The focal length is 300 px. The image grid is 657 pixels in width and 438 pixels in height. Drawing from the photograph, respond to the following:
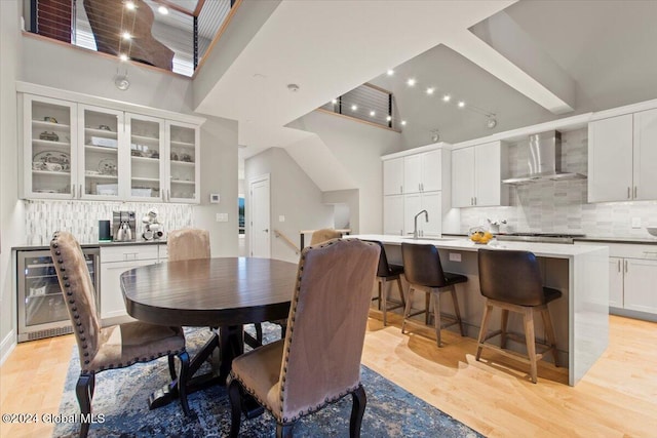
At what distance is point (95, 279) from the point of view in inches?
125

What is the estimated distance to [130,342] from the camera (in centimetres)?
166

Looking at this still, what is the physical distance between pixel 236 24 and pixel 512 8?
3.92 m

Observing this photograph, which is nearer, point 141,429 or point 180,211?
point 141,429

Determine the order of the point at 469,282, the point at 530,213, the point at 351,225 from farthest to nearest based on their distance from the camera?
1. the point at 351,225
2. the point at 530,213
3. the point at 469,282

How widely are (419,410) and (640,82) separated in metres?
4.95

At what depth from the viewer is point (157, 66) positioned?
4.05 meters

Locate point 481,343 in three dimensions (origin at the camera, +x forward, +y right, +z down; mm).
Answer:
(2457, 1244, 1007)

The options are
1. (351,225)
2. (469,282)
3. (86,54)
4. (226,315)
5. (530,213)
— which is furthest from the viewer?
(351,225)

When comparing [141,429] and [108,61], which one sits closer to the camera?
[141,429]

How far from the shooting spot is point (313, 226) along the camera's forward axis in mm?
6742

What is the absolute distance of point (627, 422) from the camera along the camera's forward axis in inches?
68.7

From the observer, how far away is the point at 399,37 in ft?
8.23

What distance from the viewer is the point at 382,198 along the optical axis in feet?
20.7

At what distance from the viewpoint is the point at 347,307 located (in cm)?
123

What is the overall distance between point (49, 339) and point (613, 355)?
517 cm

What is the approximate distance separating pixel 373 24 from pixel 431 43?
59cm

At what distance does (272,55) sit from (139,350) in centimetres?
254

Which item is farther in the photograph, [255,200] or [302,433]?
[255,200]

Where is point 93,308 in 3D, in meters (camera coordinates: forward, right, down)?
(1.60, -1.24, 0.47)

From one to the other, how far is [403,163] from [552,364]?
4163 millimetres

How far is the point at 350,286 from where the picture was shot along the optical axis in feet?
3.97

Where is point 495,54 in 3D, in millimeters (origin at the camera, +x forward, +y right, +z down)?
(2961, 1629, -1604)
